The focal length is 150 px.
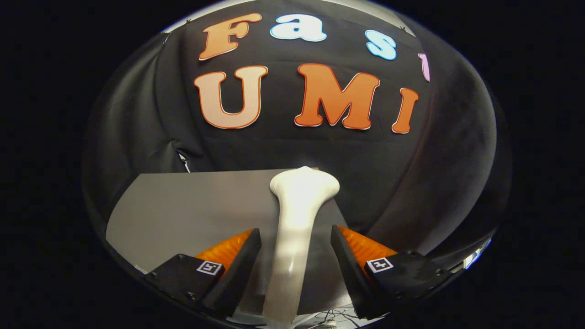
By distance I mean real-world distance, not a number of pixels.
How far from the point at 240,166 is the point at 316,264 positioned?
735 mm

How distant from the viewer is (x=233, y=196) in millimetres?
248

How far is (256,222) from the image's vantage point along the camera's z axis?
20.3 cm

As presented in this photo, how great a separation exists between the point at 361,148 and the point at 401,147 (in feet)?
0.823

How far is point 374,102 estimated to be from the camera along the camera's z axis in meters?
0.532

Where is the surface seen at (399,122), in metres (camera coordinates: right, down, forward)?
(0.513, -0.273, 0.578)

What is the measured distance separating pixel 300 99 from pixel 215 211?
55.0 cm

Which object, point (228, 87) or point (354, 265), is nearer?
point (354, 265)

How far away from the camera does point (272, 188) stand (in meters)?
0.249

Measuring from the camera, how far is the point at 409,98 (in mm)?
491

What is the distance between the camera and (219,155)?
748 mm

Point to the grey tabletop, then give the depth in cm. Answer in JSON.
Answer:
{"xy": [191, 209], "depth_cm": 21.2}

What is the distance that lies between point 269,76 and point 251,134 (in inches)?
12.49

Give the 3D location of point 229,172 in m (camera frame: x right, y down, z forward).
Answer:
(-0.146, 0.006, 0.308)

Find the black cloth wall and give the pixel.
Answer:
(411,182)

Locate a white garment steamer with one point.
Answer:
(296, 228)

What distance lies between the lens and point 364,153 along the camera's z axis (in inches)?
26.94

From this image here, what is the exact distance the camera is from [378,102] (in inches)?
20.86

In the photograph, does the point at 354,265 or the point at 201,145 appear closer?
the point at 354,265

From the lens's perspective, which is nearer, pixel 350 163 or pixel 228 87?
pixel 228 87
